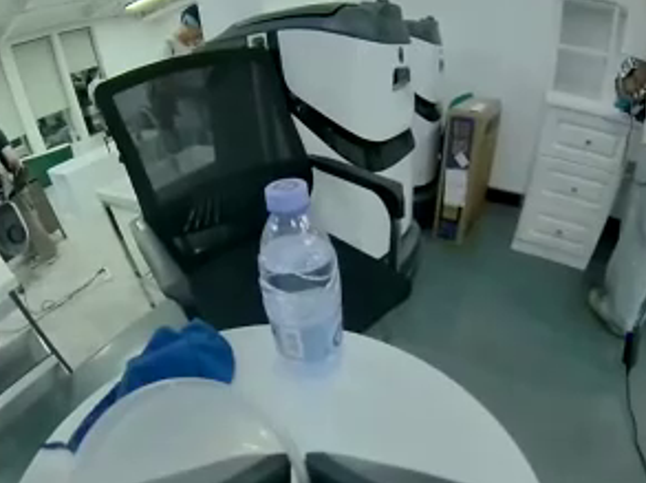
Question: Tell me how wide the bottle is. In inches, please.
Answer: 2.3 inches

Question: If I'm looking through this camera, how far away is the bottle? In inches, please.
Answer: 10.3 inches

